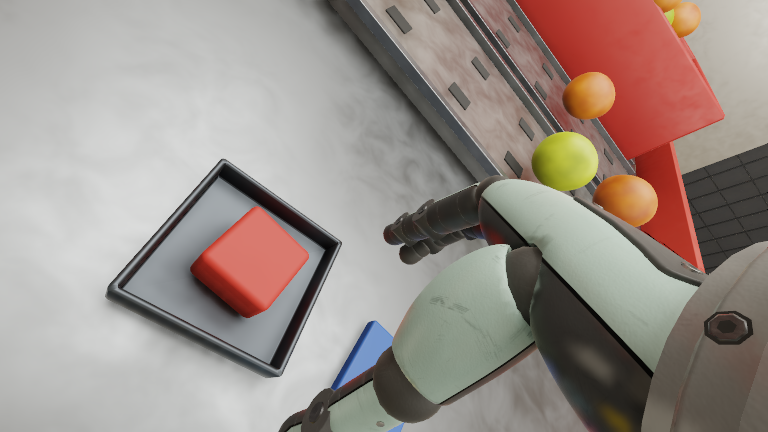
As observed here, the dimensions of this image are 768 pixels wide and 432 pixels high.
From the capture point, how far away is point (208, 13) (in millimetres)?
435

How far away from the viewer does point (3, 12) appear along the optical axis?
0.997 ft

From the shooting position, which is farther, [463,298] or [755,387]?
[463,298]

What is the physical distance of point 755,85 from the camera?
2.159 m

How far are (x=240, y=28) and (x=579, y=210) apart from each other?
1.641ft

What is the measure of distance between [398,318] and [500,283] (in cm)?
38.9

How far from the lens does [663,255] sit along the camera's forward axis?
0.202 ft

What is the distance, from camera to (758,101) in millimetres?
2198

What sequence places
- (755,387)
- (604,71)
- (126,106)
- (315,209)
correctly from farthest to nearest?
(604,71) → (315,209) → (126,106) → (755,387)

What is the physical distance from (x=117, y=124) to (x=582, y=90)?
0.971 meters

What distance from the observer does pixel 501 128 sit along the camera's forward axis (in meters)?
0.748

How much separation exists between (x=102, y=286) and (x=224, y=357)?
4.32 inches

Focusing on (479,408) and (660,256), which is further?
(479,408)

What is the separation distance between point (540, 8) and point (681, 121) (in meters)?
0.551

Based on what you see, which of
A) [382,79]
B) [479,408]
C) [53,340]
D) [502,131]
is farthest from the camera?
[502,131]

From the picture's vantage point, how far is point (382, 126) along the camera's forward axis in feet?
1.848

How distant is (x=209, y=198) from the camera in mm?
350

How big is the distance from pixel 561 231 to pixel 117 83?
1.356ft

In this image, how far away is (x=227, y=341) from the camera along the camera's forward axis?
314 millimetres

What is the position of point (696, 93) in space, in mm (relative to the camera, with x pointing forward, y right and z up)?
(1038, 903, 354)

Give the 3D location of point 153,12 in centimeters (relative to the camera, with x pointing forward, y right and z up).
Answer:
(39.0, -25.0, 22.1)

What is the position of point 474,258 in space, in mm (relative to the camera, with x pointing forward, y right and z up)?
(80, 20, -9)

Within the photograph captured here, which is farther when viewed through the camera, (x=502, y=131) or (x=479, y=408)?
(x=502, y=131)
